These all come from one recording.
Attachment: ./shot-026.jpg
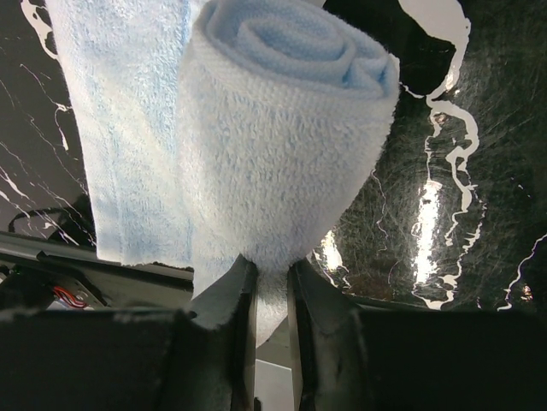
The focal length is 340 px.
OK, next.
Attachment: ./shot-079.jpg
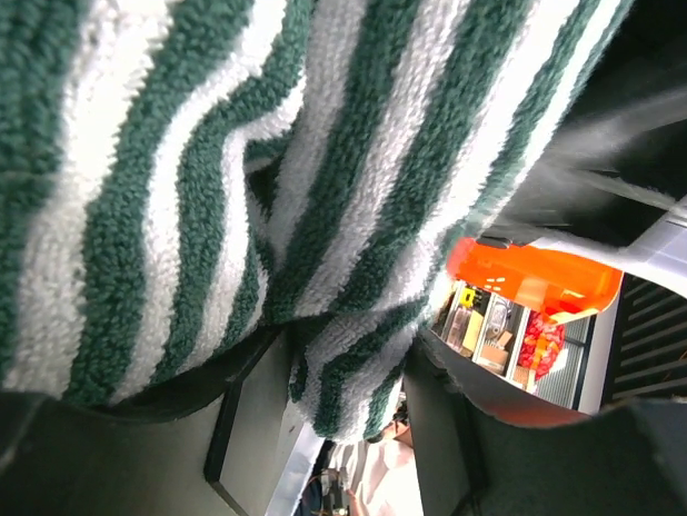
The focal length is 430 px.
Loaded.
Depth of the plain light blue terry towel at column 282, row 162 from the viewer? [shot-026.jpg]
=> 9.6 centimeters
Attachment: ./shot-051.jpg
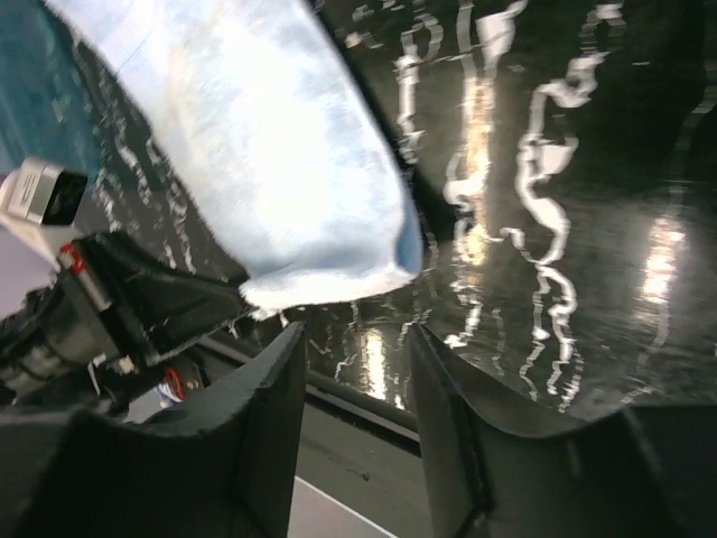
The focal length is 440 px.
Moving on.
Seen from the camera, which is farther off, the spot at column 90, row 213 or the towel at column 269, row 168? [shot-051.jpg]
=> The spot at column 90, row 213
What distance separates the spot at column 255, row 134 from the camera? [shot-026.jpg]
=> 9.4 centimeters
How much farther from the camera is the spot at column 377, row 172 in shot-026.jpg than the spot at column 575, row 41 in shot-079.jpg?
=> 7.9 centimeters
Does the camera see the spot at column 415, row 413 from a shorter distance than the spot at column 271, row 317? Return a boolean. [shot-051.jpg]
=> True
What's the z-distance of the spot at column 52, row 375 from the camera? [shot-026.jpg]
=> 3.0 centimeters
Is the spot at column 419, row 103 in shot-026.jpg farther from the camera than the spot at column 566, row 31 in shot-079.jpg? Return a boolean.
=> True
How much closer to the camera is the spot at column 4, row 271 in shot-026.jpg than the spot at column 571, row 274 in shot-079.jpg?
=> 23.2 centimeters
